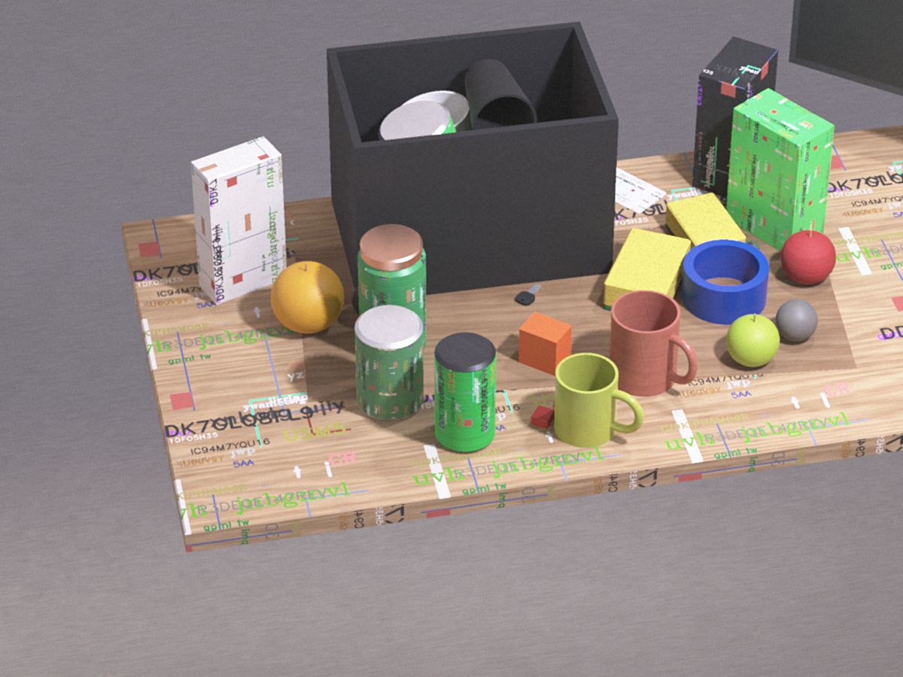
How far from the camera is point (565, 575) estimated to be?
4333mm

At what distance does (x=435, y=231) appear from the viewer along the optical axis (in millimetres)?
3455

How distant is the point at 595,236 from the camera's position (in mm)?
3504

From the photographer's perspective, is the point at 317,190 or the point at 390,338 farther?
the point at 317,190

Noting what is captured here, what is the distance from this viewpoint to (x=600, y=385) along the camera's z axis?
3.329 metres

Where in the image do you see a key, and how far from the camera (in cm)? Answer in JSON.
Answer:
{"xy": [527, 295], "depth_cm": 350.5}

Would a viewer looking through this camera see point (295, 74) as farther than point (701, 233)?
Yes

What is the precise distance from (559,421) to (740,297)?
288 millimetres

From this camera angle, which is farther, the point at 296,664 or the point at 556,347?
the point at 296,664

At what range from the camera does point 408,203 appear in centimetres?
342.3

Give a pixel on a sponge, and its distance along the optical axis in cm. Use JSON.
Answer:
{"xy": [646, 265], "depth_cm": 349.0}

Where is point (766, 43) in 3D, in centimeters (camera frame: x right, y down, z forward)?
(55.7, -52.2, 537.1)

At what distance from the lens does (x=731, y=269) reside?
11.573 feet

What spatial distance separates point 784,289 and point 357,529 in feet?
3.550

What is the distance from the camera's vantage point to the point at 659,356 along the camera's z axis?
3.341 metres

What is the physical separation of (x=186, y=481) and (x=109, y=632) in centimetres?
102.9

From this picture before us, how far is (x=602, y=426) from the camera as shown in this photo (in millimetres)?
3294

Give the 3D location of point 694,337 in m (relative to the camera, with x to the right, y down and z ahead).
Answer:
(0.276, -0.001, 3.453)

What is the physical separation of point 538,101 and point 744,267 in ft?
1.054
